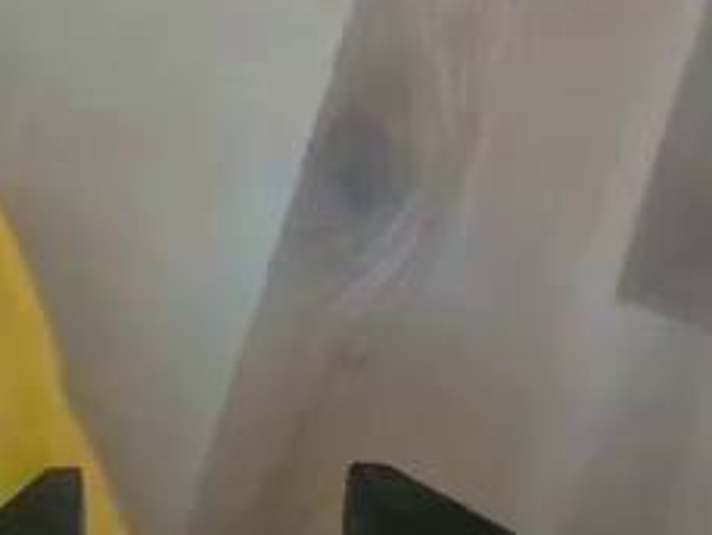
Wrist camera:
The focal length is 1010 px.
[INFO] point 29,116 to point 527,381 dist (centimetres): 7.1
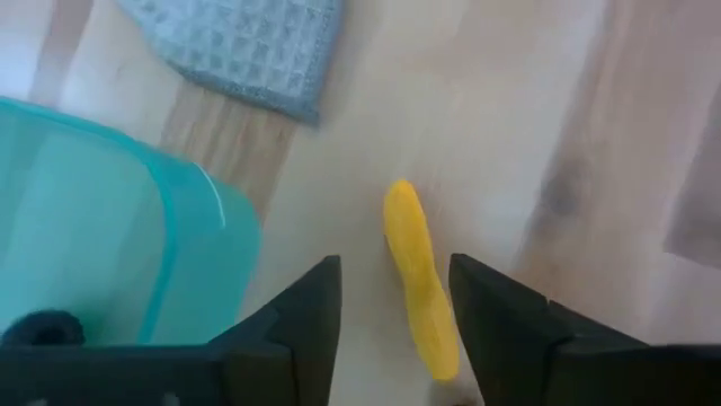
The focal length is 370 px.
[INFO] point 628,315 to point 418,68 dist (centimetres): 10.9
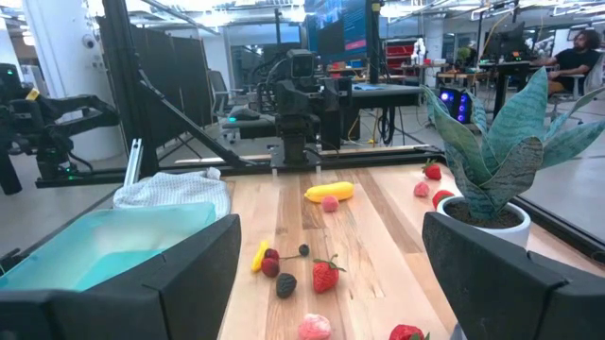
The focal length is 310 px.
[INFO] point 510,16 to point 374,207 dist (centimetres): 464.8
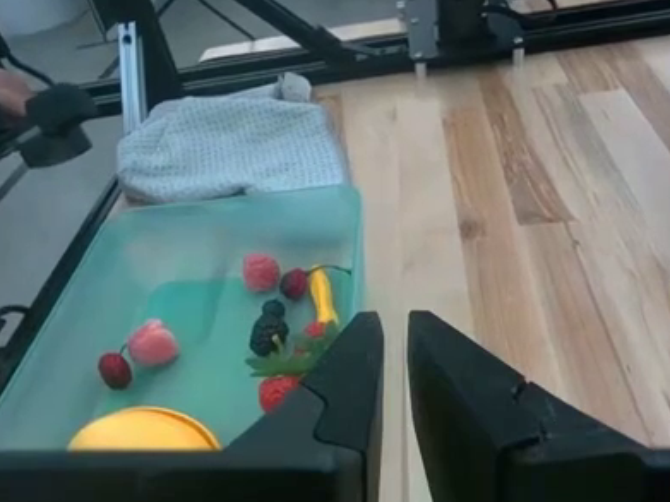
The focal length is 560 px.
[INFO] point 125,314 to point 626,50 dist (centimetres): 56.5
